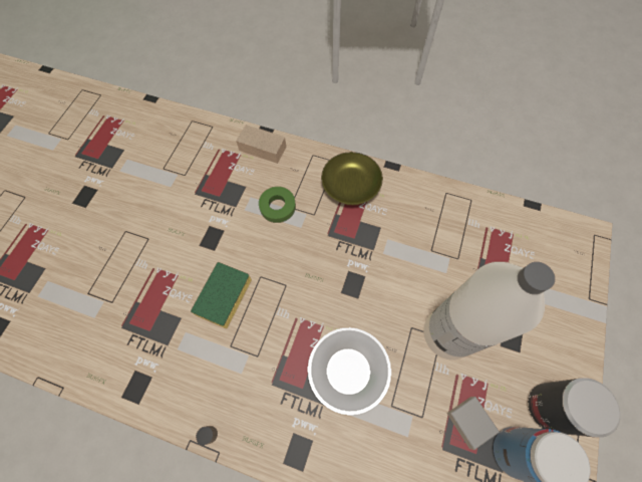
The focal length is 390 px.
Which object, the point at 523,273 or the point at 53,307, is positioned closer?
the point at 523,273

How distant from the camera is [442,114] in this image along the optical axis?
1.727m

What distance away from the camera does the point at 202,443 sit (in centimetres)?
58.2

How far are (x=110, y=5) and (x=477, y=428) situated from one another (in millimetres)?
2491

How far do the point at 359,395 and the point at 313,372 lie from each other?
0.083 meters

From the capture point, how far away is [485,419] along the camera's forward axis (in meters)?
0.595

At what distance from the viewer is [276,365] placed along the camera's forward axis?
655mm

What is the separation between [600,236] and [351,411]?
0.570 m

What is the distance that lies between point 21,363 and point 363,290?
1.958 feet

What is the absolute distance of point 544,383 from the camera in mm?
622

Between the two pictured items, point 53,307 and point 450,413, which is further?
point 53,307

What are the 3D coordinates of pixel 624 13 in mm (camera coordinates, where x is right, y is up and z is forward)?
(1529, 1145, 1969)

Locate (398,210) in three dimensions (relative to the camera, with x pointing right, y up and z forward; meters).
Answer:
(0.153, 0.060, 0.768)

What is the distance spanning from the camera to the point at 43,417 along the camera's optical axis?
49.55 inches

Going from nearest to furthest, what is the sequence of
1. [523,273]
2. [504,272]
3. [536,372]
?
[523,273] < [504,272] < [536,372]

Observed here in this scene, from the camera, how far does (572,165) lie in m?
1.613

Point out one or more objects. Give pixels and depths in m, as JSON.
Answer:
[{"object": "cap", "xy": [207, 435], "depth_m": 0.586}, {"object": "block", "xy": [472, 423], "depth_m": 0.593}, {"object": "bottle", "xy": [489, 309], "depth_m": 0.436}, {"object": "jar", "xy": [541, 455], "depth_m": 0.482}]

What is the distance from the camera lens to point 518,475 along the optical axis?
1.758 feet
